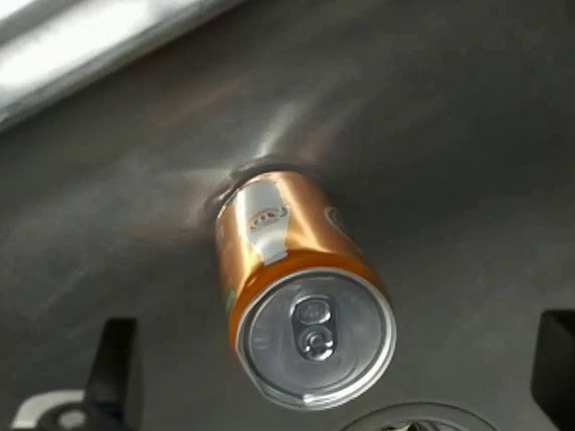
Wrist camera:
Q1. From this vantage point, how far off is the point at x=498, y=262?
A1. 0.370 metres

Q2. Camera distance of the point at x=262, y=94?
A2. 0.327 metres

Q3. Which is nearer to us in this shot, the point at x=393, y=99 or the point at x=189, y=3?
A3. the point at x=189, y=3

Q4. Could you estimate how far the point at x=497, y=126 is from the camera?
A4. 0.346 metres

